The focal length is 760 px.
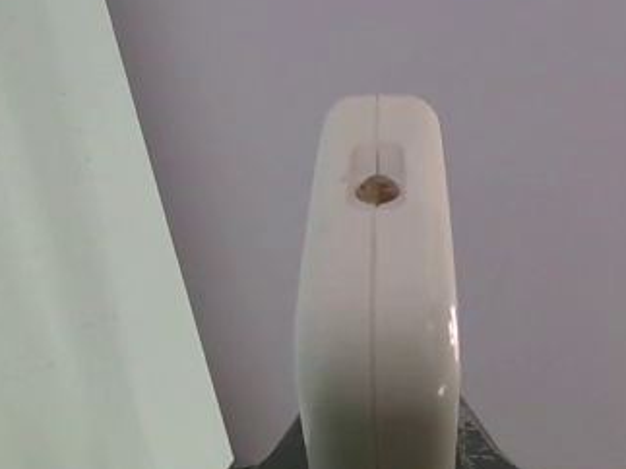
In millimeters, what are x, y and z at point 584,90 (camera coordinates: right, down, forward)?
(260, -138, 710)

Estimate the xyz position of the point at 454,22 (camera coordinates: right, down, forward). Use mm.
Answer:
(136, -202, 725)

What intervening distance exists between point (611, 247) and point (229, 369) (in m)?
0.406

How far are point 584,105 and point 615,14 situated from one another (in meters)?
0.088

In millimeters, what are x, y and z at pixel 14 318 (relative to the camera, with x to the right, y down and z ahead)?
(-165, 48, 440)

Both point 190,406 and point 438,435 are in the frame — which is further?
point 190,406

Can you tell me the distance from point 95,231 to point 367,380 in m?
0.518

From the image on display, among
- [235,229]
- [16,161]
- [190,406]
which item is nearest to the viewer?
[16,161]

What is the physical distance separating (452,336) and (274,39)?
27.75 inches

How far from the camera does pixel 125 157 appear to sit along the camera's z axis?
0.660 metres

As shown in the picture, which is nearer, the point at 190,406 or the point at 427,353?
the point at 427,353

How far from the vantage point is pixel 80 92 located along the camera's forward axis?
0.605 metres

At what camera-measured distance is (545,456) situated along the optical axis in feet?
2.453

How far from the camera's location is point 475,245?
2.428 ft

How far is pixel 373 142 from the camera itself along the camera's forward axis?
0.098 metres

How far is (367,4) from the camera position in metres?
0.736

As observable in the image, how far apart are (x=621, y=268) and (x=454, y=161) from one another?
0.196m

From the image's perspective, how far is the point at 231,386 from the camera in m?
0.793

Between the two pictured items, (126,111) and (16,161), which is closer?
(16,161)

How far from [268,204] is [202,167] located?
0.245 feet

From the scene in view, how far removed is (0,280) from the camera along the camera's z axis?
1.438ft

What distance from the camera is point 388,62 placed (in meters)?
0.738

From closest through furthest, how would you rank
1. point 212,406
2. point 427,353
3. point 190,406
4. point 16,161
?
point 427,353, point 16,161, point 190,406, point 212,406
